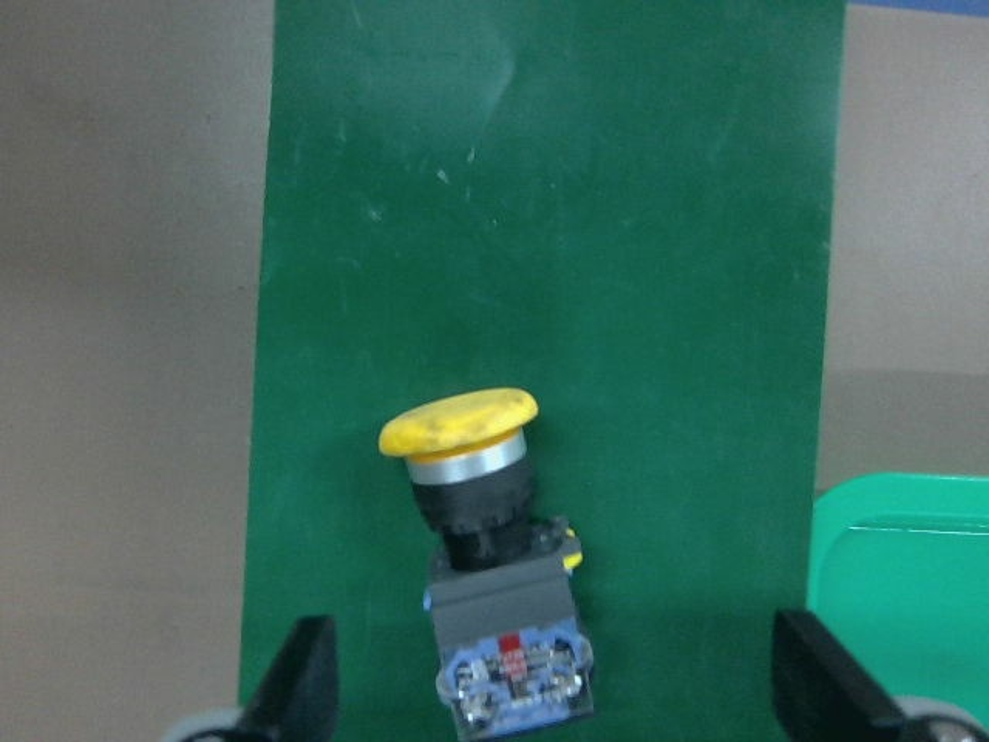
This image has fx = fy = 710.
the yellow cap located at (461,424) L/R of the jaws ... Left.
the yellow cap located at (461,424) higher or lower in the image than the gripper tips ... Higher.
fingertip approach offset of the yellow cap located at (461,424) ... 0.5 cm.
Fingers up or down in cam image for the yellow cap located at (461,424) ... Up.
